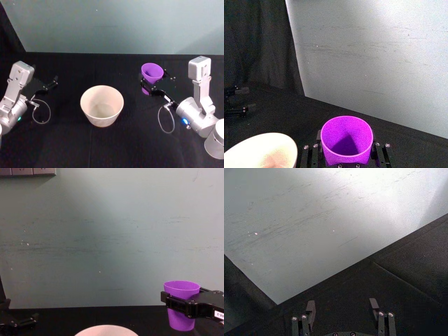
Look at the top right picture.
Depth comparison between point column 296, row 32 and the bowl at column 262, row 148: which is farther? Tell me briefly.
Probably point column 296, row 32.
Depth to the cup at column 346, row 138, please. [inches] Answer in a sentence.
Its depth is about 6.5 inches.
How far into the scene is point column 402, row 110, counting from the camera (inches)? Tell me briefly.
28.0 inches from the camera.
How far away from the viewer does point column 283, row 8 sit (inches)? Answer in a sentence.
That's 30.9 inches.
